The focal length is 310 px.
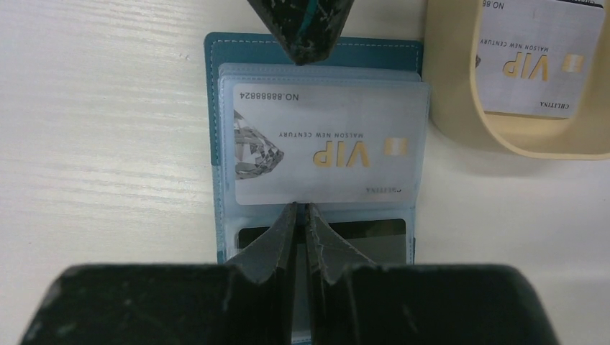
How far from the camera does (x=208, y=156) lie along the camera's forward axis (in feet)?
0.48

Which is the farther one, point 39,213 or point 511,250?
point 511,250

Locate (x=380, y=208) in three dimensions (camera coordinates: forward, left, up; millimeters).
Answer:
(157, -39, -18)

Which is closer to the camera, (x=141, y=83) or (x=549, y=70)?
(x=141, y=83)

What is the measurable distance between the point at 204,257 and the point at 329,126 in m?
0.09

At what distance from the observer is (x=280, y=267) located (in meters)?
0.07

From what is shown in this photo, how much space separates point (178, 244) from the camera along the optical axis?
150 mm

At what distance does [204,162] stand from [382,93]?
0.290 feet

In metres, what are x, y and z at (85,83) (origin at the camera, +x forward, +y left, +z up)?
(0.133, 0.095, 0.039)

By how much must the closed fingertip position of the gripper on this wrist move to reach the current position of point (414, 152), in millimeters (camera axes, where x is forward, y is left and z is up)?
(1, -55, 27)

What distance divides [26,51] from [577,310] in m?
0.33

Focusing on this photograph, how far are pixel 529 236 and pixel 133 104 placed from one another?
0.23 meters

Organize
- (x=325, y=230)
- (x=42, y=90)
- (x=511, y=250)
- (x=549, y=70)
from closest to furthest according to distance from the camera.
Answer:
(x=325, y=230), (x=42, y=90), (x=549, y=70), (x=511, y=250)

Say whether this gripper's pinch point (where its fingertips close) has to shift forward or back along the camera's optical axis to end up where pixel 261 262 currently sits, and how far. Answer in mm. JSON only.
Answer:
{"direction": "back", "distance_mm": 71}

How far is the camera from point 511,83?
157mm

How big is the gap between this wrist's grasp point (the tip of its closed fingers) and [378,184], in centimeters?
3.9

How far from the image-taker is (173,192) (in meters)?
0.15

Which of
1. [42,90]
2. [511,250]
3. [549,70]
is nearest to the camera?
[42,90]

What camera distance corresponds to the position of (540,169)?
0.18m

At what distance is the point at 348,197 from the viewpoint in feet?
0.49

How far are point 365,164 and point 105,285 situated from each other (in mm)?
127

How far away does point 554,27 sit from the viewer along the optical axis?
6.06 inches

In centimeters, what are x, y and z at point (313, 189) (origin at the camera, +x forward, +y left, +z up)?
(14.7, -0.5, -0.7)

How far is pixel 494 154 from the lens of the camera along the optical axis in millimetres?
172

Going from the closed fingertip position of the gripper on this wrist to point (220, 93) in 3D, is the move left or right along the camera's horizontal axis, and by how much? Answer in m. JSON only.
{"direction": "left", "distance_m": 0.034}

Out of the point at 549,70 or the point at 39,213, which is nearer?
the point at 39,213

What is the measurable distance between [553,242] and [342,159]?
14.9 cm
